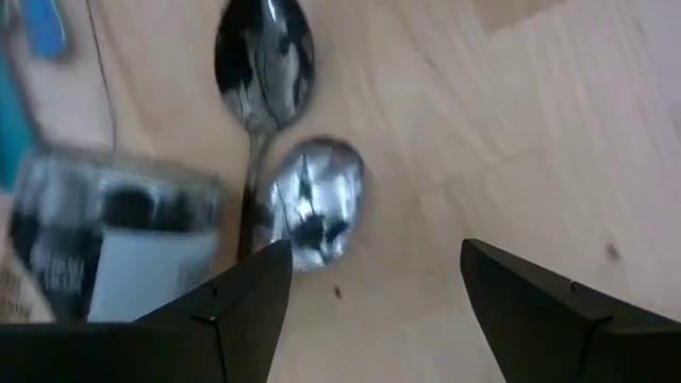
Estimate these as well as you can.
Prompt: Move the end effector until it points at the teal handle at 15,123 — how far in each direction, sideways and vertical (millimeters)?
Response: left: 143 millimeters and up: 33 millimeters

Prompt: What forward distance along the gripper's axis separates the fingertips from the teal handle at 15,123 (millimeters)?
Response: 44 millimeters

